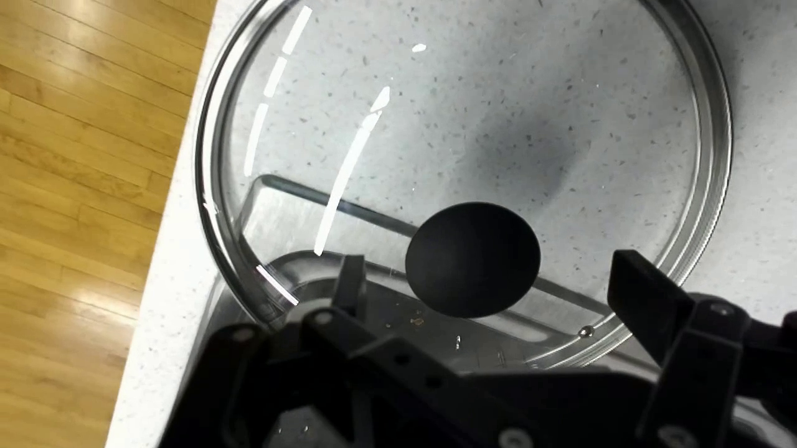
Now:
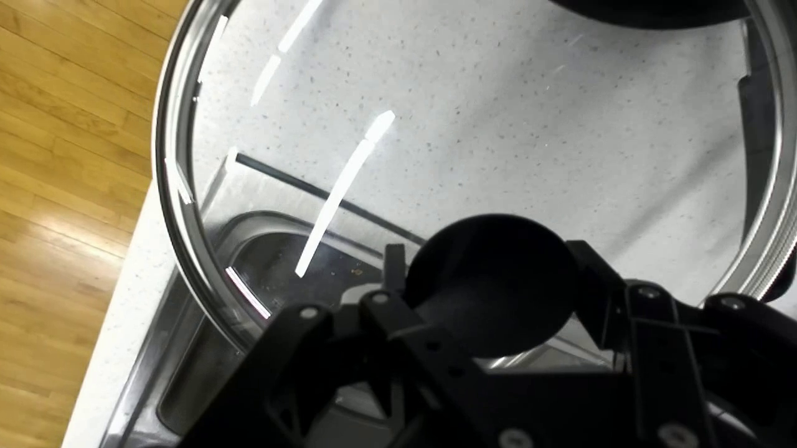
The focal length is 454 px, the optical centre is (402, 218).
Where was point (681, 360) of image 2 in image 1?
on the gripper
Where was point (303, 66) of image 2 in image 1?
[352, 42]
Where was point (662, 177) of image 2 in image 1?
out of view
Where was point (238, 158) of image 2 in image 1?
[268, 181]
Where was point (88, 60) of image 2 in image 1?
[110, 123]
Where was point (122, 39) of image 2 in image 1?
[143, 98]
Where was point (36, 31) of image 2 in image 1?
[58, 99]
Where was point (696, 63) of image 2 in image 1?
out of view
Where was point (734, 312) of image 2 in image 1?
on the gripper
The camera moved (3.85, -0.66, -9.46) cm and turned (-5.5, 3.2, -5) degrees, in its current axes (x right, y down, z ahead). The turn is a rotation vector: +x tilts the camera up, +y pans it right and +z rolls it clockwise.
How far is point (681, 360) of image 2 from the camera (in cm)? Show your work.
Match in image 1: it moves with the camera, so can't triangulate
Depth by eye ≈ 8.5 cm
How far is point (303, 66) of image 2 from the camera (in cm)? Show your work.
Match in image 1: (352, 42)
Lens distortion: small
With the camera's turn undone = (352, 42) rotated by (5.5, -3.2, 5) degrees = (342, -17)
Disparity in y = -17 - 66 = -83 px
Pixels from centre = -17 - 218 = -235 px
Depth = (focal length * move down - pixels from centre * move ahead) / disparity = (454 * (-0.66) - (-235) * (-9.46)) / (-83) = (-299.64 - 2223.1) / (-83) = -2522.74 / (-83) = 30.4 cm
